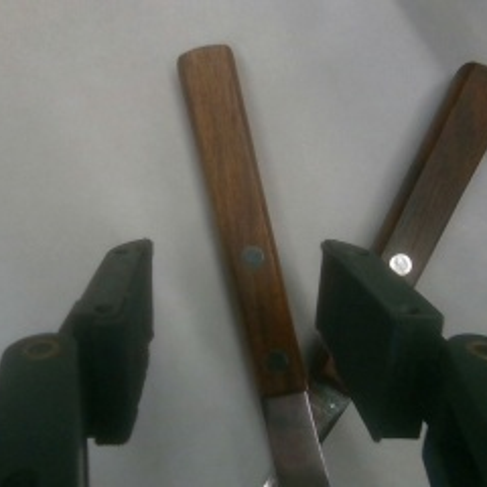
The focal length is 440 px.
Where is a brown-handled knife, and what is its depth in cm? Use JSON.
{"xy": [207, 63], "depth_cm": 12.3}
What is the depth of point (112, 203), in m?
0.132
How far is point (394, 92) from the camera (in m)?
0.131
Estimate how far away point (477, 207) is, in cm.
12.8
